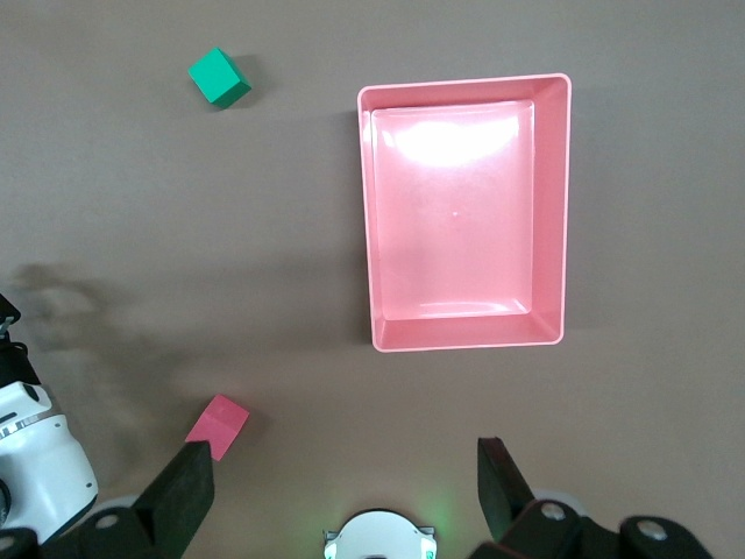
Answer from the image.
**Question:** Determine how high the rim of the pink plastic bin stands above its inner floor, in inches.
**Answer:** Approximately 3.7 in

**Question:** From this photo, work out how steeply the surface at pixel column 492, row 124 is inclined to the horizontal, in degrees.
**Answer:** Approximately 1 degree

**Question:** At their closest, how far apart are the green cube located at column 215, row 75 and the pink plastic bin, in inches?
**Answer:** Approximately 5.8 in

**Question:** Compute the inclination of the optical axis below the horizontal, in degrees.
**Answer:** Approximately 77 degrees

